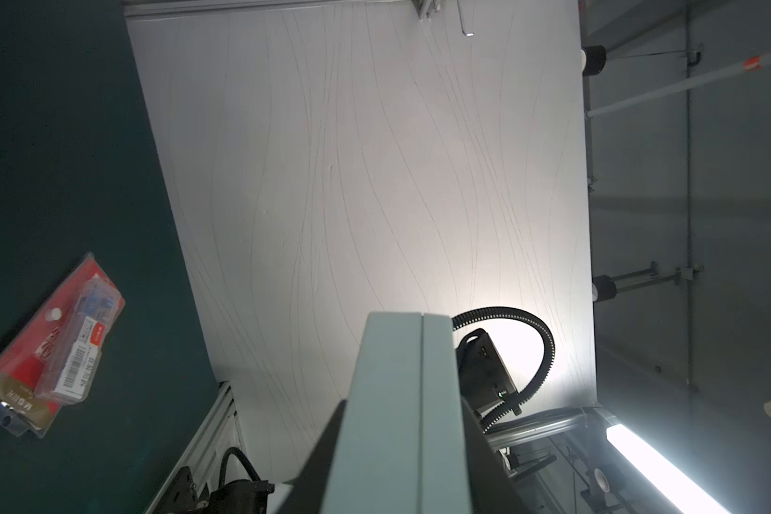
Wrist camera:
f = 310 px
Question: From the camera's perspective, if the gripper moves sideways to knock the red blister packet at <53, 338> aside, is the gripper side farthest from the red blister packet at <53, 338> its left or right?
Answer: Right

Question: Would a person facing the camera need to reach to their right to get the red blister packet at <53, 338>?
Answer: Yes

